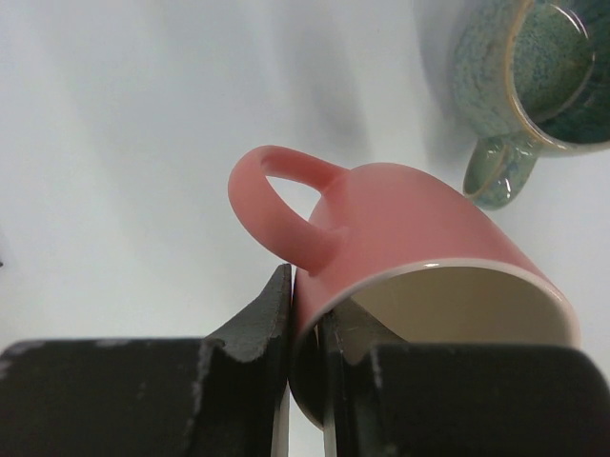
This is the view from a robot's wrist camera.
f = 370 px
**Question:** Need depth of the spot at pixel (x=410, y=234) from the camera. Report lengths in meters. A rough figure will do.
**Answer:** 0.10 m

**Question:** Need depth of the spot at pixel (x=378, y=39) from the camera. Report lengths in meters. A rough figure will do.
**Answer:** 0.25 m

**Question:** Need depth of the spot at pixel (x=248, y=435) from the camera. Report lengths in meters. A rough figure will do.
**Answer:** 0.06 m

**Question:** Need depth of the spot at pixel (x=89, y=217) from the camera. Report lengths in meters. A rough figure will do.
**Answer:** 0.30 m

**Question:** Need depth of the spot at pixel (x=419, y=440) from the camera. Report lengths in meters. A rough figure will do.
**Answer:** 0.03 m

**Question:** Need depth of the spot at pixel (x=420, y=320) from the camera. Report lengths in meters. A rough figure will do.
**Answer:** 0.16 m

